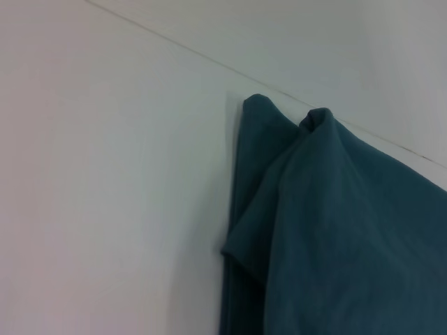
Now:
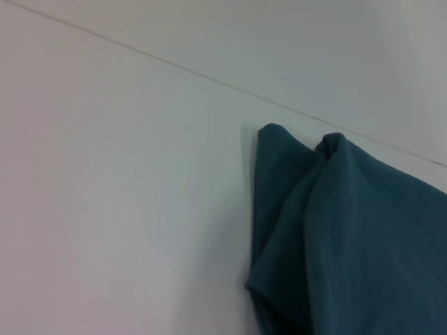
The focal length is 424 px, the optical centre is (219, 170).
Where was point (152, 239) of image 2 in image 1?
[97, 210]
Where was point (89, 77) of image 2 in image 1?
[37, 30]
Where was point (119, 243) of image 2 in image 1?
[59, 214]
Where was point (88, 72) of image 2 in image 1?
[37, 25]
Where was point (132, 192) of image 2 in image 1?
[78, 158]
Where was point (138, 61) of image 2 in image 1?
[97, 17]
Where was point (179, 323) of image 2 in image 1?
[121, 302]
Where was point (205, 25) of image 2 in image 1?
out of view
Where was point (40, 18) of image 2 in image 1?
out of view
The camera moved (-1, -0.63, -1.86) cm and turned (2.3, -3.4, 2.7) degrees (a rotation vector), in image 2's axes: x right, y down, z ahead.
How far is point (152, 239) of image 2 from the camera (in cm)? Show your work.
Same point in image 1: (97, 210)
Lens distortion: small
Corrected for the turn = (97, 210) rotated by (-2.3, 3.4, -2.7) degrees = (126, 232)
Disparity in x = 126 − 152 = -26 px
Pixels from centre = 126 − 219 = -93 px
Depth = (focal length × move right − pixels from centre × move ahead) / disparity = (424 × (-1) − (-93) × (-1.86)) / (-26) = (-424 − 172.98) / (-26) = -596.98 / (-26) = 23.0 cm
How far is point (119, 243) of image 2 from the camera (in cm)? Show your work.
Same point in image 1: (59, 214)
Lens distortion: small
Corrected for the turn = (59, 214) rotated by (-2.3, 3.4, -2.7) degrees = (89, 237)
Disparity in x = 89 − 119 = -30 px
Pixels from centre = 89 − 219 = -130 px
Depth = (focal length × move right − pixels from centre × move ahead) / disparity = (424 × (-1) − (-130) × (-1.86)) / (-30) = (-424 − 241.8) / (-30) = -665.8 / (-30) = 22.2 cm
